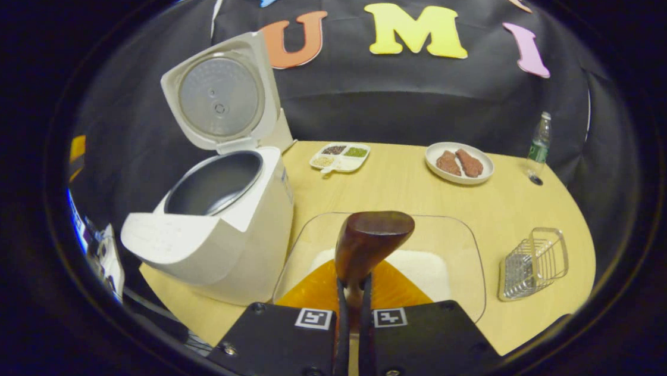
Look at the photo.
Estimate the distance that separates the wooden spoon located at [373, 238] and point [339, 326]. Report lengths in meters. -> 0.052 m.
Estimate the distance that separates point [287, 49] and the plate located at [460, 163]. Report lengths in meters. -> 0.797 m.
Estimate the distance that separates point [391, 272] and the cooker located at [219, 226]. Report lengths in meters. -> 0.145 m.
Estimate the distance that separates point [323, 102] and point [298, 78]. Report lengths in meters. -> 0.155 m.
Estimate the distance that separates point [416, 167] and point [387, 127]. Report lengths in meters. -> 0.258 m.
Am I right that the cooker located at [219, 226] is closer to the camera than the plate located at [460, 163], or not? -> Yep.
